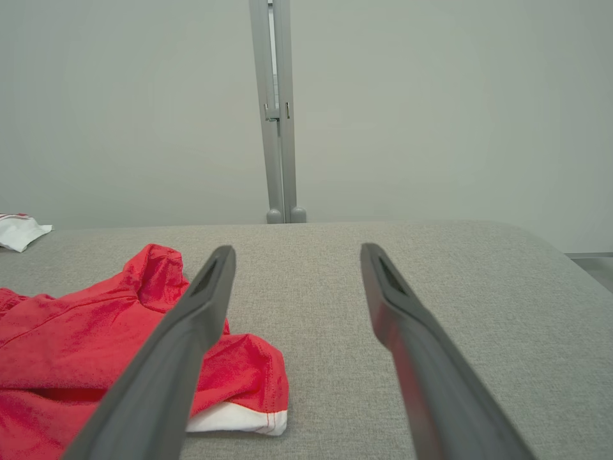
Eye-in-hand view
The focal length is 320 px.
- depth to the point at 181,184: 731mm
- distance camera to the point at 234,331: 291mm
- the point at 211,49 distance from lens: 606mm
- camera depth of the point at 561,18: 603mm
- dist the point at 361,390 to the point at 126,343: 187mm
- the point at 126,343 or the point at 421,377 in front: the point at 421,377
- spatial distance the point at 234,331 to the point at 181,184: 539mm
